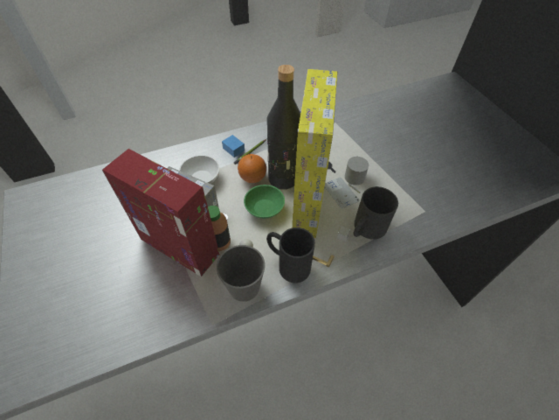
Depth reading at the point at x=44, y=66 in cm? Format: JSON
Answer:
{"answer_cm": 198.8}
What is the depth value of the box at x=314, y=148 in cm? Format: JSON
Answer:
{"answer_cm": 59.2}
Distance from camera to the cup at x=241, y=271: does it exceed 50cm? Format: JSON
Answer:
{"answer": true}
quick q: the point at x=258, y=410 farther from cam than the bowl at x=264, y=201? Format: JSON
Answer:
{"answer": true}
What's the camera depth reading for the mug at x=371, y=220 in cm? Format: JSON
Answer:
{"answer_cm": 75.2}
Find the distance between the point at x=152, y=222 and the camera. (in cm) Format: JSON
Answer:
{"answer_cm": 67.1}
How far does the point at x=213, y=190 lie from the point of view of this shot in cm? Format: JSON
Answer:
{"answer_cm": 79.4}
